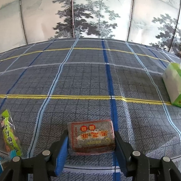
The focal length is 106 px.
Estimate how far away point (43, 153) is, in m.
0.07
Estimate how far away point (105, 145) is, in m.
0.10
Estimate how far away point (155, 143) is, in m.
0.11
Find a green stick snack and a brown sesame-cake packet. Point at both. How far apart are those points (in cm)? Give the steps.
Green stick snack: pixel (9, 132), depth ≈ 10.7 cm
Brown sesame-cake packet: pixel (91, 134), depth ≈ 10.4 cm
Offset in the image plane ≈ 11.1 cm
Depth offset = 10.7 − 10.4 = 0.3 cm
Distance = √(offset in the image plane² + depth offset²) = √(11.1² + 0.3²) = 11.1 cm
